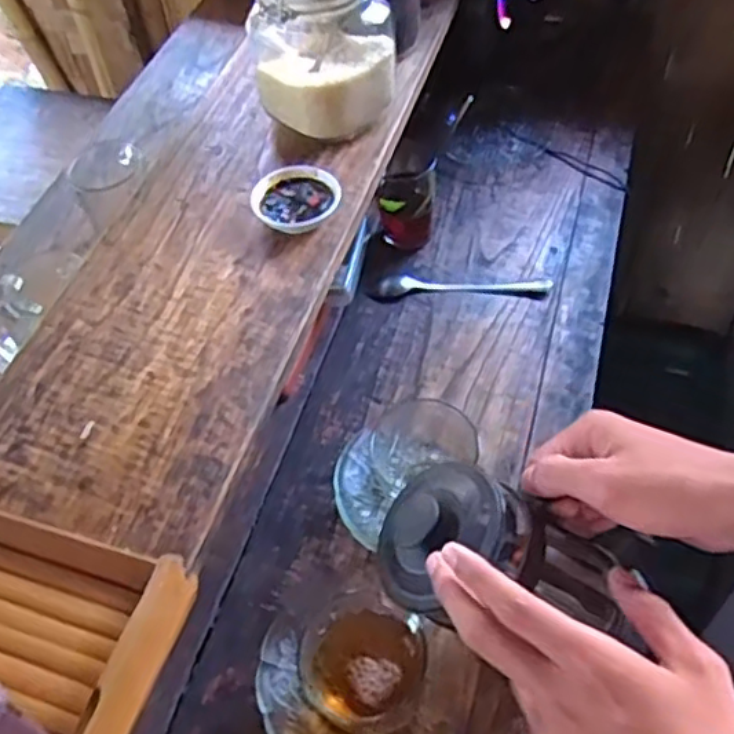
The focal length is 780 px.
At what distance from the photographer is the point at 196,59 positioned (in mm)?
1096

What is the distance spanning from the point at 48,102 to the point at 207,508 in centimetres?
103.1

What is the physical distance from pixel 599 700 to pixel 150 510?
0.277 meters

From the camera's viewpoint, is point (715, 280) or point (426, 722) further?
point (715, 280)

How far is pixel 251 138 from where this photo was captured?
71.0 cm

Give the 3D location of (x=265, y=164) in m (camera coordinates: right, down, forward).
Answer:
(-0.090, -0.179, 0.685)

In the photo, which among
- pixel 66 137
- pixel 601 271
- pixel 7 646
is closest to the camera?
pixel 7 646

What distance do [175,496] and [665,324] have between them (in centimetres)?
125.6

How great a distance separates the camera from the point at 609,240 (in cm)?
79.8

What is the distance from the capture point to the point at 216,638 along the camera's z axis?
0.588m

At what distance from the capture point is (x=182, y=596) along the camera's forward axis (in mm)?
409

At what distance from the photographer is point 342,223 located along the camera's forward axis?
2.079 ft

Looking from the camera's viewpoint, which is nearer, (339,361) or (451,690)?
(451,690)

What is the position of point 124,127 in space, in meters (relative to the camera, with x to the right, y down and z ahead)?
(-0.320, -0.316, 1.015)

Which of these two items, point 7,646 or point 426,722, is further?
point 426,722

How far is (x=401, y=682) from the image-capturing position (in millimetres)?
523

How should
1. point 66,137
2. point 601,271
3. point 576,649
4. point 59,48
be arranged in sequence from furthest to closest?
point 59,48 → point 66,137 → point 601,271 → point 576,649

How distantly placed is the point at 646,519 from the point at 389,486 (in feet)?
0.839

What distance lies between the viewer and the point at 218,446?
51.1 centimetres

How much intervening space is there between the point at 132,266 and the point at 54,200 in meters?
0.354

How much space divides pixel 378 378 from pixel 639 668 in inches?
15.69

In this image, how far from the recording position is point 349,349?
2.441 feet

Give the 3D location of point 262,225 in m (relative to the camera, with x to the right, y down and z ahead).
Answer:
(-0.084, -0.114, 0.624)
